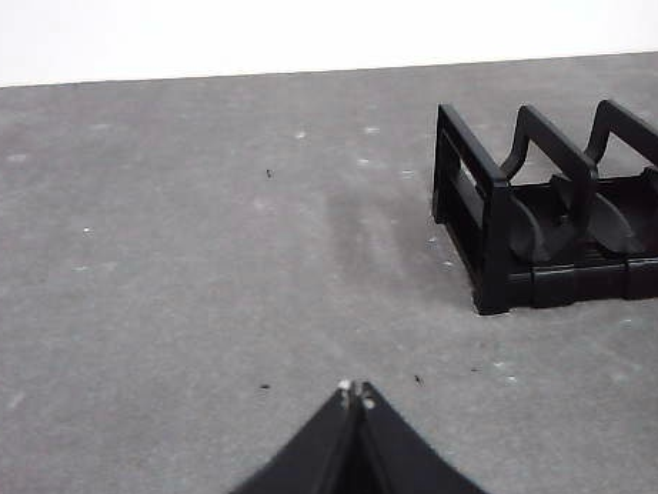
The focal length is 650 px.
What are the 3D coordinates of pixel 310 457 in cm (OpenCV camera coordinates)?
(-0.3, 3.1, 9.6)

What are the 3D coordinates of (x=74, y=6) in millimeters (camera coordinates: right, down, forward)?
(-266, -253, 709)

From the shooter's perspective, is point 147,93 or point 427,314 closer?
point 427,314

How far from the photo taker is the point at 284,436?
278 mm

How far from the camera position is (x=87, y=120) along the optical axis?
24.85 inches

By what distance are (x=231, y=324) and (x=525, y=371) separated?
6.02 inches

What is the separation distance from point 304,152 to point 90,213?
0.585 ft

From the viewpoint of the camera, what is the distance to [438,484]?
0.087 meters

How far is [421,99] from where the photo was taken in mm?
658

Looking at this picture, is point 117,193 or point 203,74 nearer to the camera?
point 117,193

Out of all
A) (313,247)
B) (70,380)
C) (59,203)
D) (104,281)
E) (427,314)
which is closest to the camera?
(70,380)

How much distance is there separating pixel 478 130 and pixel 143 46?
1.272ft

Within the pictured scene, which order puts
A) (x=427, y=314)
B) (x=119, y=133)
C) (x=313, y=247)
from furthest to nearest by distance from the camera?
(x=119, y=133)
(x=313, y=247)
(x=427, y=314)

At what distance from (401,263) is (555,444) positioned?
0.155 m

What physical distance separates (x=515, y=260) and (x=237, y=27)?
19.59 inches

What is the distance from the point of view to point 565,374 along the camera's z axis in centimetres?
30.3

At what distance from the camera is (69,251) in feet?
1.370

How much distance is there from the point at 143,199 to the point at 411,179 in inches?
7.87

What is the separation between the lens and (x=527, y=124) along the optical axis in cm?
40.2

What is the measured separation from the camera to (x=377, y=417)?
4.34 inches

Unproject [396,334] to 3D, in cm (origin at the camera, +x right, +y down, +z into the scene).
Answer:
(3.5, 4.6, 33.5)

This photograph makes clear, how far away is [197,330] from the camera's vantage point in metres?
0.343

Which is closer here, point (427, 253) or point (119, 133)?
point (427, 253)
